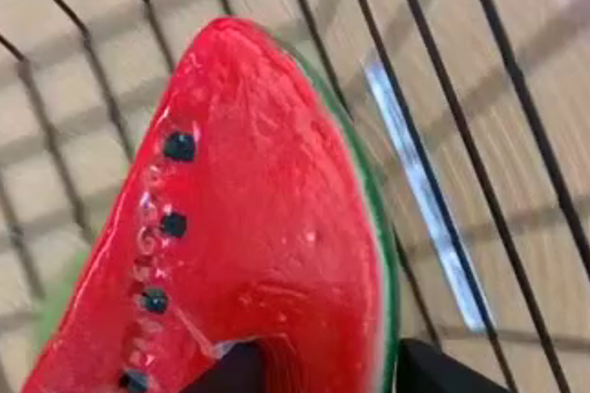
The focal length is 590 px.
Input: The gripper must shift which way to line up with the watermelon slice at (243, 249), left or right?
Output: Left
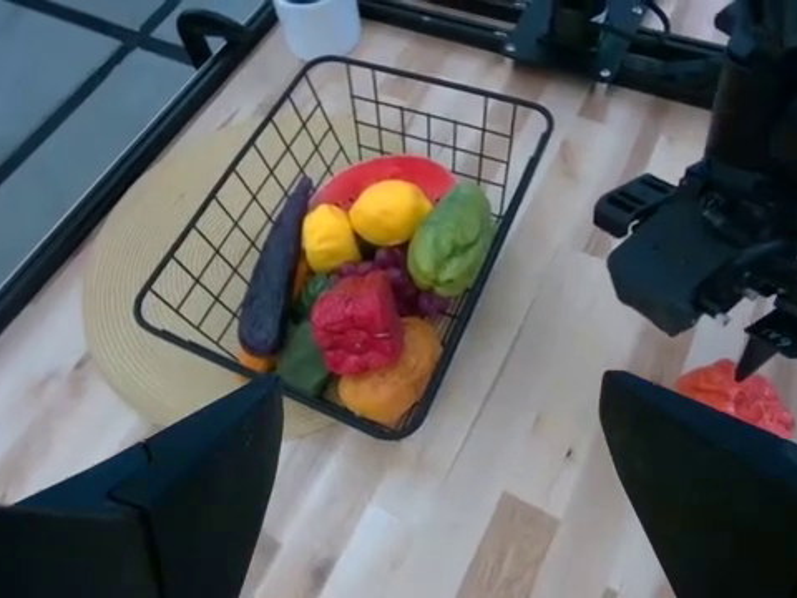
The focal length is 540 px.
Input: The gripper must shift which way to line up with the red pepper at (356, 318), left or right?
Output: Left
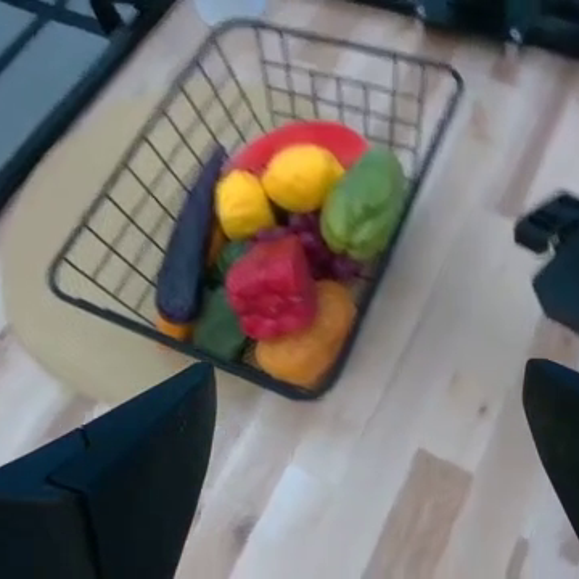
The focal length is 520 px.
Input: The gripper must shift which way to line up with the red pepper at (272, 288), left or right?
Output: Left
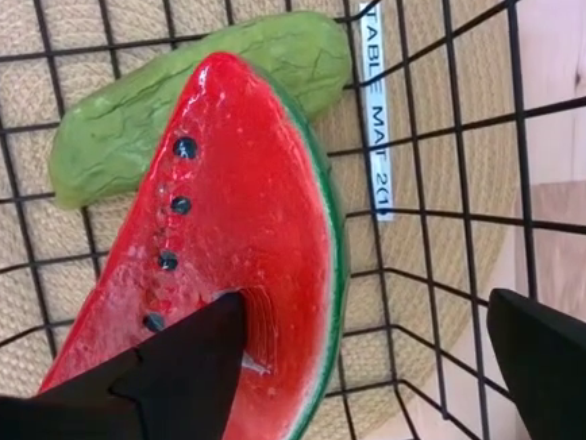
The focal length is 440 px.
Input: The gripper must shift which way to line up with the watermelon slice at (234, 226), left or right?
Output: Left
